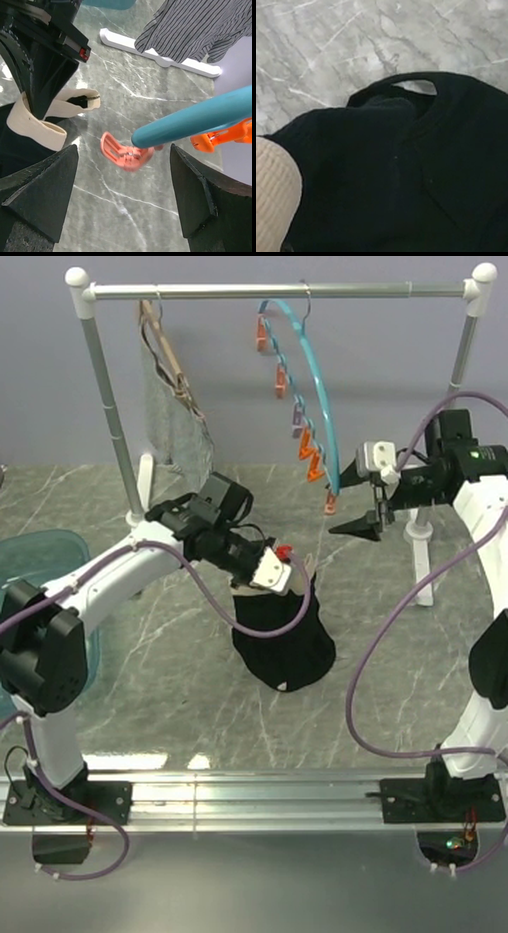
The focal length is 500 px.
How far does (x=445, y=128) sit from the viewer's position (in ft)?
0.972

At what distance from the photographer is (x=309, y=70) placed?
1.117 ft

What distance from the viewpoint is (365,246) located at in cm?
28.2

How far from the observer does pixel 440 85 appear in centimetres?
30.5

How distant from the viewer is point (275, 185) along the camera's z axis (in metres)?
0.124

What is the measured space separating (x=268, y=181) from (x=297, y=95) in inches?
8.69

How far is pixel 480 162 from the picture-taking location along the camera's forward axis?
290mm

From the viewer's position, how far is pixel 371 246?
283 millimetres

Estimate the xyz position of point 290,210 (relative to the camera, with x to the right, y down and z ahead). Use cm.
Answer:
(-2.4, 2.2, 12.9)

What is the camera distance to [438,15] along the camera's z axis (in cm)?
32.8

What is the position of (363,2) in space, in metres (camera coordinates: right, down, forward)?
(-0.014, -0.080, 0.342)

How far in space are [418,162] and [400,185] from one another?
0.017 metres

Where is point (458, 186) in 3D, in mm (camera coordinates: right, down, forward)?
(42, 35, 289)

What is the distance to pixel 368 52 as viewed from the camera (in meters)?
0.333
